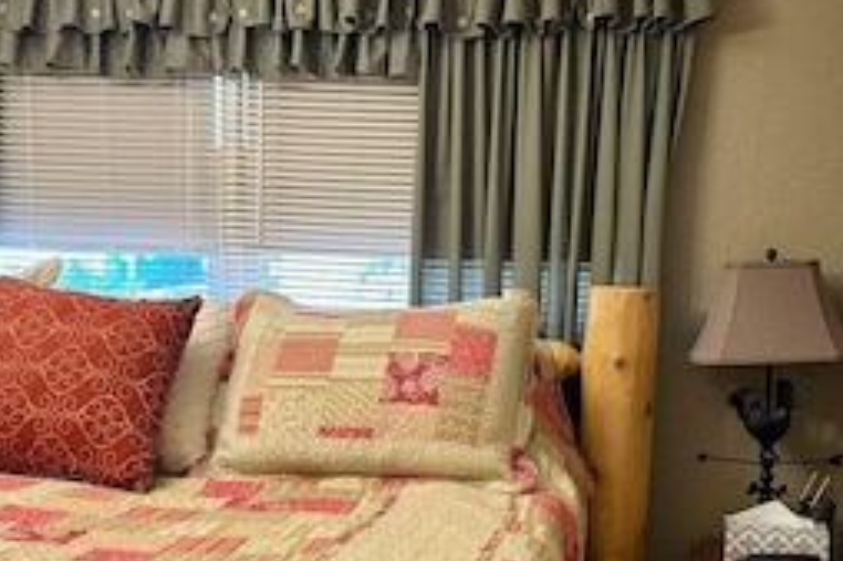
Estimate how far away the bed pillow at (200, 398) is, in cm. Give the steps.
Opposite edges: (213, 299), (178, 476)
Physical span ≈ 37.3 cm
Span in pixels = √((213 − 178)² + (476 − 299)²) = 180 px
Focal length ≈ 1360 px
Distance = focal length × physical span ÷ span in pixels = 1360 × 37.3 ÷ 180 = 281.8 cm
